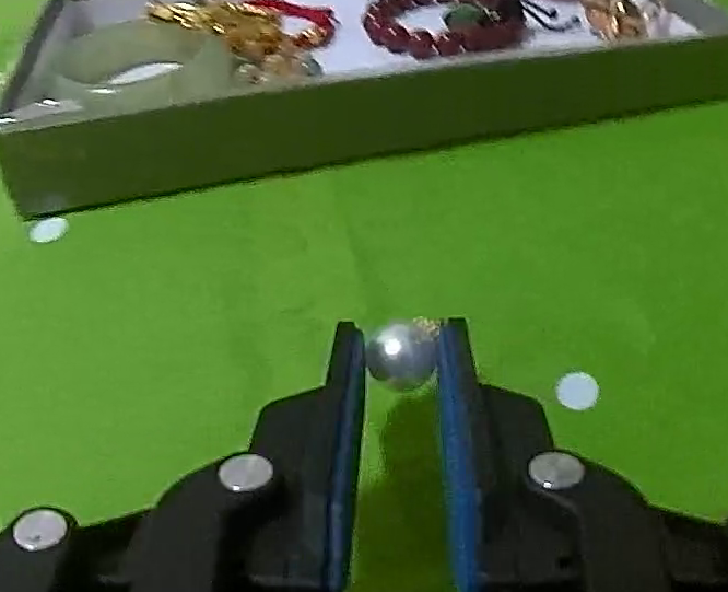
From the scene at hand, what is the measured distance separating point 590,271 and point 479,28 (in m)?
0.140

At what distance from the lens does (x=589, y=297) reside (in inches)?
6.63

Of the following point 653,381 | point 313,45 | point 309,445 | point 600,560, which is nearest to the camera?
point 600,560

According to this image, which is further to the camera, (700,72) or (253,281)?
(700,72)

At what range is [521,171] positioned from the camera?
0.210 meters

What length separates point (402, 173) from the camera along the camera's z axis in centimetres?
21.1

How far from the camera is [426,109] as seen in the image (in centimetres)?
21.0

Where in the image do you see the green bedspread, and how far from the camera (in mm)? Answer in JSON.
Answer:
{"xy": [185, 289], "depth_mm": 175}

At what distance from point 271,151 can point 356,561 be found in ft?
0.427

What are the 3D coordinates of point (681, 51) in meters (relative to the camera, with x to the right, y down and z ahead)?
(0.120, -0.088, 0.221)

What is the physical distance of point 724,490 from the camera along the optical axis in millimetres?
123

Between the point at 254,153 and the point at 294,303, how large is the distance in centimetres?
5.9

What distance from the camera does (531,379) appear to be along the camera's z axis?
0.494ft

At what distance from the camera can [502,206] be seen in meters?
0.198

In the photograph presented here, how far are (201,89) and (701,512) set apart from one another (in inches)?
8.13

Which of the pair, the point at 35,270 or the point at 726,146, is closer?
the point at 35,270

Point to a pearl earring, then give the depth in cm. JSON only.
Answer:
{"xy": [401, 355], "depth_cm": 12.8}

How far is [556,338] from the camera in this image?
0.159m

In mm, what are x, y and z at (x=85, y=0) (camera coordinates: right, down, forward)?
(-145, -145, 300)
